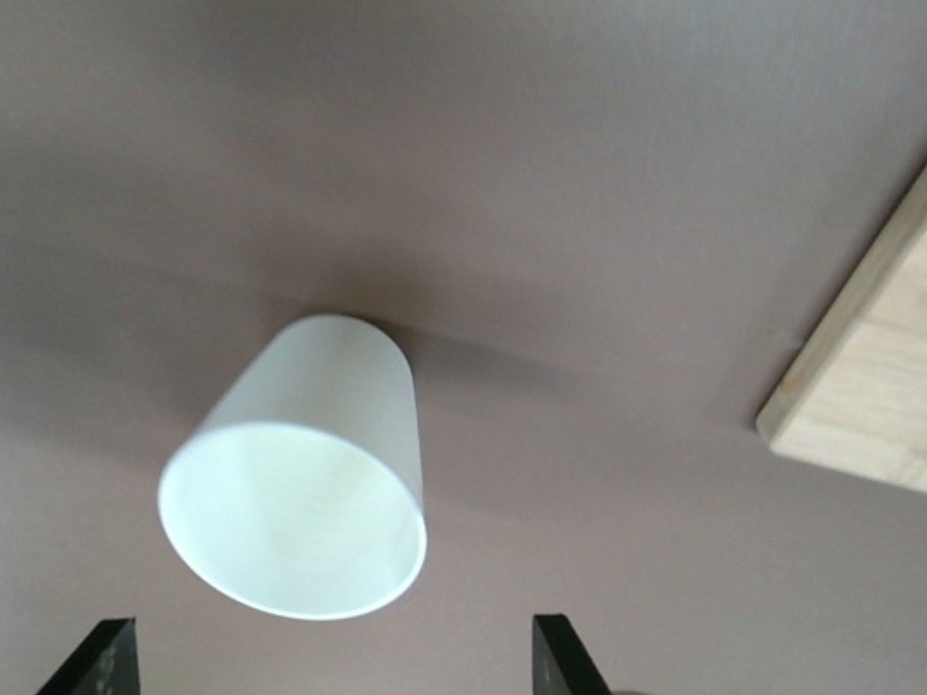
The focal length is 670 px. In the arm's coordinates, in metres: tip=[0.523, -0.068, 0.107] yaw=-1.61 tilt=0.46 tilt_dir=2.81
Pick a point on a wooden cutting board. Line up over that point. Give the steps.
Wooden cutting board: pixel (863, 397)
Going straight down, the gripper lands at: (387, 391)
Gap right in the picture ≈ 0.158 m
Gap up in the picture ≈ 0.017 m
Picture right, in the arm's axes = (cos(yaw), sin(yaw)) = (cos(-1.61), sin(-1.61)) = (-0.039, -0.999)
Picture up, in the arm's axes = (-sin(yaw), cos(yaw)) = (0.999, -0.039)
Move = gap right × picture right + gap up × picture up = 0.158 × (-0.039, -0.999) + 0.017 × (0.999, -0.039) = (0.011, -0.159) m
Target = tip + move = (0.523, -0.068) + (0.011, -0.159) = (0.534, -0.227) m
Length of the move = √(0.011² + (-0.159)²) = 0.159 m
Already lined up (within 0.02 m)? 0.159 ≥ 0.02, so no
